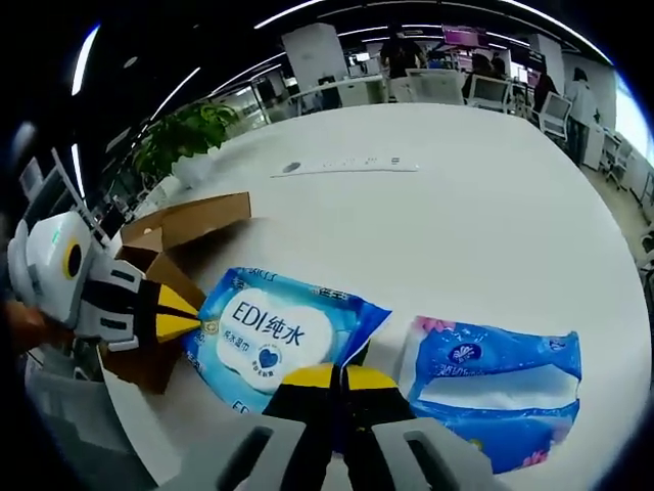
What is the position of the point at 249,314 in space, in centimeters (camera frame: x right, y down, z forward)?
(-7.1, 4.2, 16.2)

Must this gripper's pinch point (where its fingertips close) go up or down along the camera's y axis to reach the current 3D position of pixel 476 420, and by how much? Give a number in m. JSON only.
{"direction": "down", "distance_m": 0.019}

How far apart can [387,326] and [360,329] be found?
5.5 centimetres

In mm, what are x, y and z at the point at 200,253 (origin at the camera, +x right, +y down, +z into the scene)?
(-230, -16, 313)

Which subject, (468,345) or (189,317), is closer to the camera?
(468,345)

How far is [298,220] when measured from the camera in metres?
0.290

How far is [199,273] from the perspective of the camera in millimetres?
279

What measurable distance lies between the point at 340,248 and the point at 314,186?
15.5 centimetres

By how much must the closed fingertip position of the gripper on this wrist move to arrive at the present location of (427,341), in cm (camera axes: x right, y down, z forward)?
(4.0, -1.1, -1.9)

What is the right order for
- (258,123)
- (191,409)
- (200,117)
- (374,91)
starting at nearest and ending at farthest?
(191,409) → (200,117) → (374,91) → (258,123)

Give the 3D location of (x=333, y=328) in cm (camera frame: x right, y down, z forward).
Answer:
(-0.2, 4.3, 13.8)

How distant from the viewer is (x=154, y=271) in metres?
0.171

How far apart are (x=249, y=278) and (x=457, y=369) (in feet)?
0.583

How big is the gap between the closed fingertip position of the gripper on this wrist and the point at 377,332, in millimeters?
45

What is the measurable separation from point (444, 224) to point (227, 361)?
252 millimetres

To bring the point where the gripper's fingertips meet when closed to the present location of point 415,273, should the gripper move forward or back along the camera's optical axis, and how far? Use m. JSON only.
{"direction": "forward", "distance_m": 0.065}

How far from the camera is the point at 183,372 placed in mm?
179

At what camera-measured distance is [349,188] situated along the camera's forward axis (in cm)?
30.9

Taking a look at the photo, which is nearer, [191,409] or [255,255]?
[191,409]

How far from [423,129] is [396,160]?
0.194 meters

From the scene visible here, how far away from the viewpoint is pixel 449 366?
90 mm

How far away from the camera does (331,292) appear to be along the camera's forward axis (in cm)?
15.1

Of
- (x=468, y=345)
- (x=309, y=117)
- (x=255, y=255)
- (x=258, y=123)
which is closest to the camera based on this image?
(x=468, y=345)

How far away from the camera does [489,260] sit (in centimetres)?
17.7

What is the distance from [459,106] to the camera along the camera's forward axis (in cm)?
54.4

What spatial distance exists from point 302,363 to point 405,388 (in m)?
0.065
